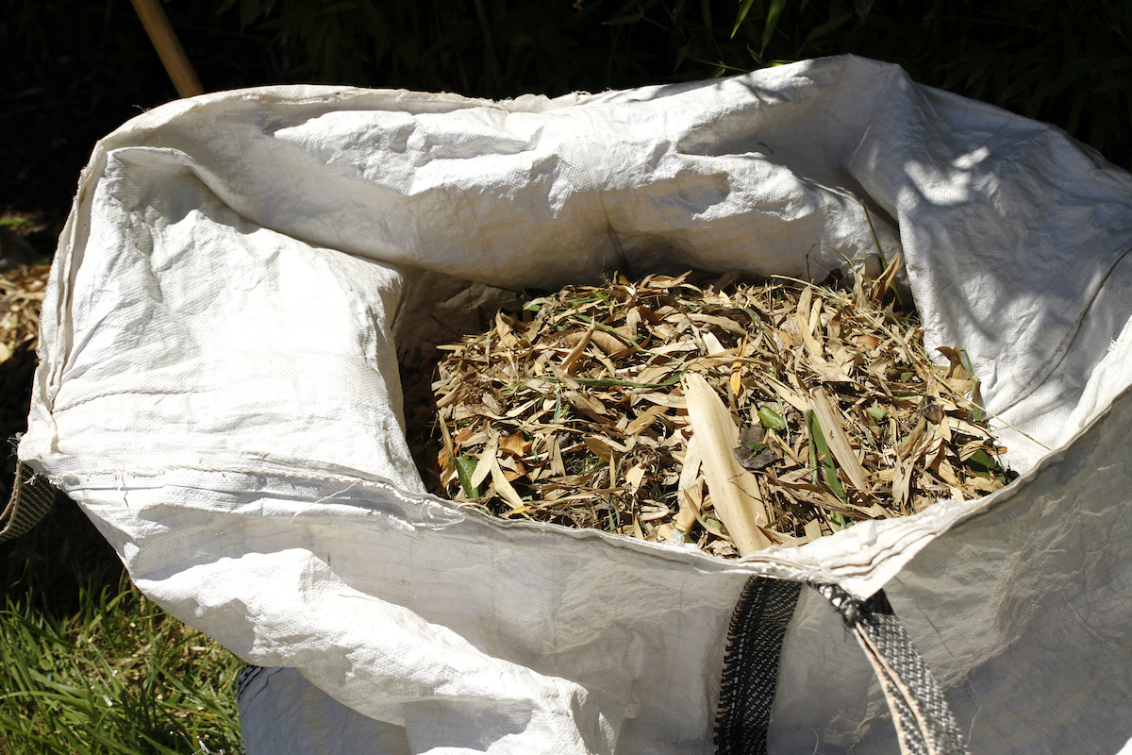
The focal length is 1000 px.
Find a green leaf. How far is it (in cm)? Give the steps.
Position in the image: (822, 455)
Endpoints: (806, 410), (841, 499)
Apparent size = sqrt((841 - 806)^2 + (499 - 410)^2) = 96 px
True size ≈ 8.0 cm
Depth = focal length * true size / apparent size = 1000 * 8.0 / 96 = 83.3 cm
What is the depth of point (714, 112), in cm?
92.2
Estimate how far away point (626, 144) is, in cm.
91.3
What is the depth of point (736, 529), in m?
0.775
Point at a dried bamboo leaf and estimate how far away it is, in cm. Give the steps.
Position in the image: (724, 466)
Endpoints: (692, 374), (757, 550)
Apparent size = sqrt((757 - 692)^2 + (550 - 374)^2) = 188 px
True size ≈ 15.1 cm
Depth = focal length * true size / apparent size = 1000 * 15.1 / 188 = 80.3 cm
